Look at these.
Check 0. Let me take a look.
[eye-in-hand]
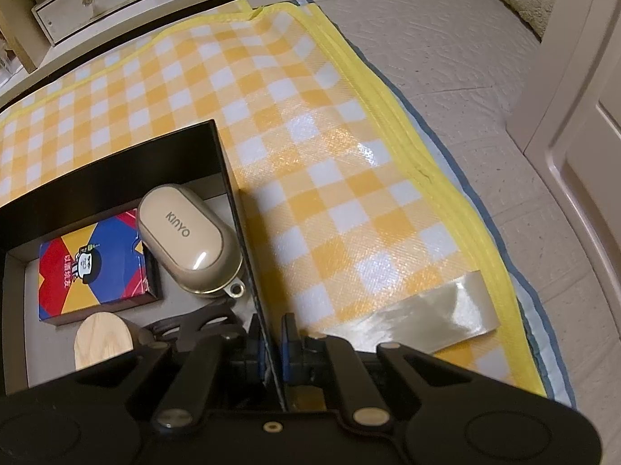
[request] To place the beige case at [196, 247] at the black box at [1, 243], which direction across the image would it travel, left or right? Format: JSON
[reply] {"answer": "left"}
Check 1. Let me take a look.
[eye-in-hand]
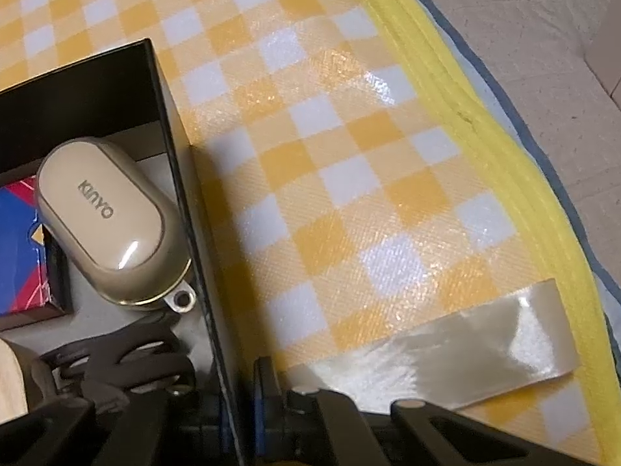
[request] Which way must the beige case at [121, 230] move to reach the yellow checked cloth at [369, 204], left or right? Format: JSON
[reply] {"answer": "right"}
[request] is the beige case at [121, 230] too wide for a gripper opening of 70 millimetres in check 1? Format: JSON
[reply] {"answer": false}
